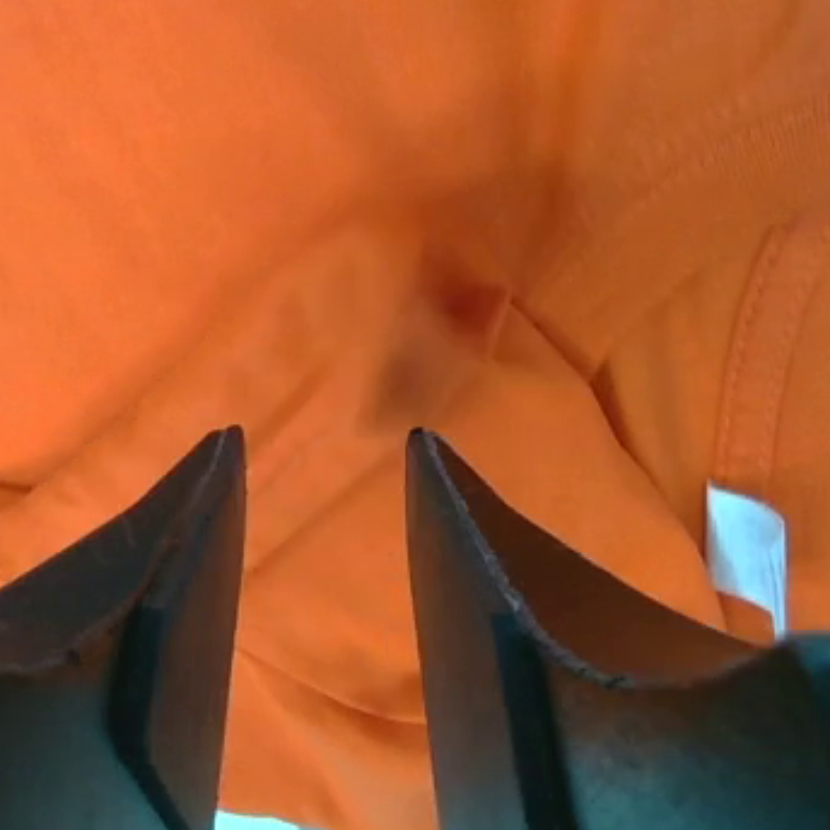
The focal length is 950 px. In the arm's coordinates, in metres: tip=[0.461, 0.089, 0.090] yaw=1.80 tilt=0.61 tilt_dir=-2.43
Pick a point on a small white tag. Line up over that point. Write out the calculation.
Small white tag: at (746, 551)
Where the gripper would land: (427, 310)
Gap right in the picture ≈ 0.074 m
Gap up in the picture ≈ -0.045 m
Picture right, in the arm's axes = (cos(yaw), sin(yaw)) = (cos(1.80), sin(1.80)) = (-0.227, 0.974)
Picture up, in the arm's axes = (-sin(yaw), cos(yaw)) = (-0.974, -0.227)
Move = gap right × picture right + gap up × picture up = 0.074 × (-0.227, 0.974) + (-0.045) × (-0.974, -0.227) = (0.027, 0.082) m
Goal = tip + move = (0.461, 0.089) + (0.027, 0.082) = (0.488, 0.171) m
Length of the move = √(0.027² + 0.082²) = 0.086 m
Lined up already (within 0.02 m)? 0.086 ≥ 0.02, so no
